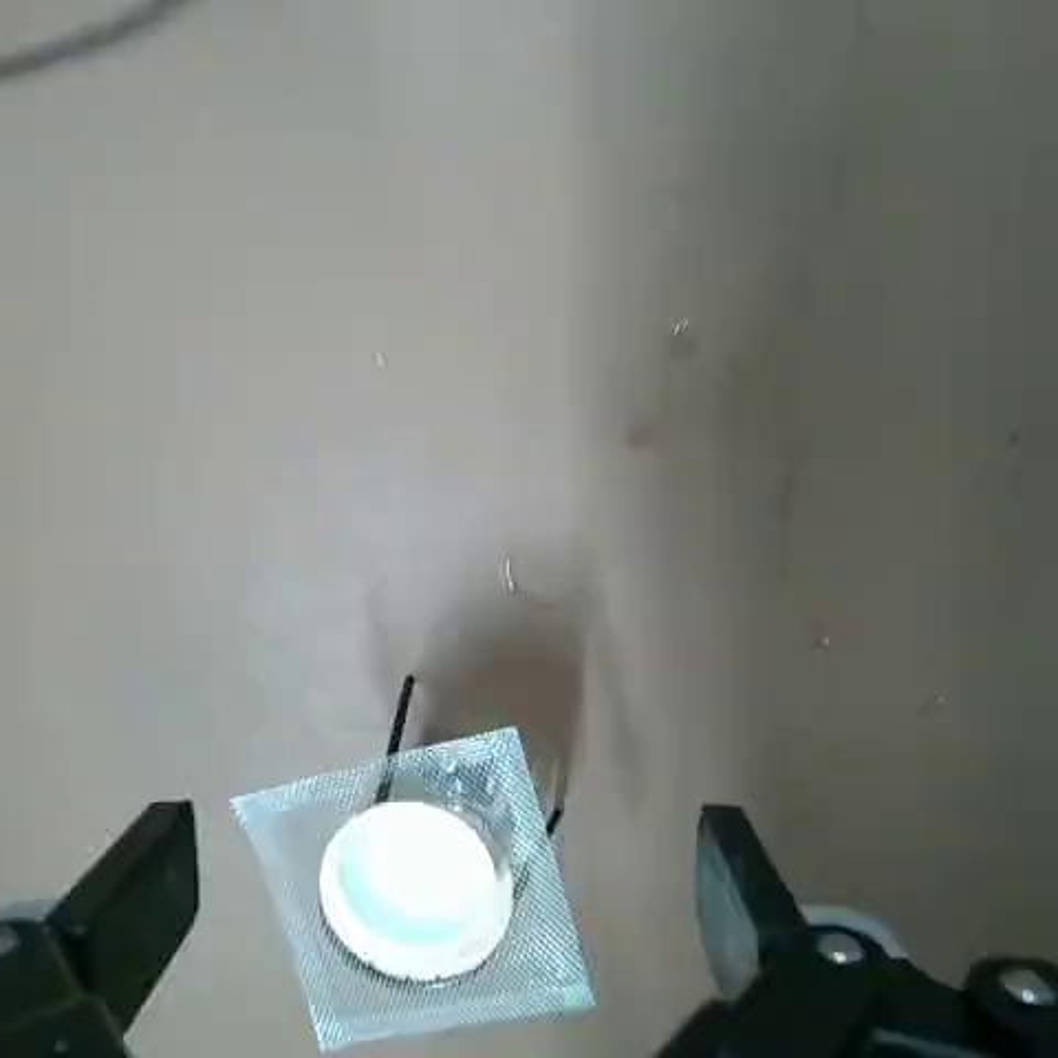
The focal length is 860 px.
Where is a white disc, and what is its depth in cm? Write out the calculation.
Pixel: (417, 898)
Edge pixels: (320, 891), (510, 891)
Size in the image = 510 − 320 = 190 px
Physical size ≈ 8.2 cm
Distance from the camera = focal length × physical size / size in the image = 860 × 8.2 / 190 = 37.1 cm
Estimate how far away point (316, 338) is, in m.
0.465
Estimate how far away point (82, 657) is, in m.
0.505
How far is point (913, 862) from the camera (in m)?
0.481
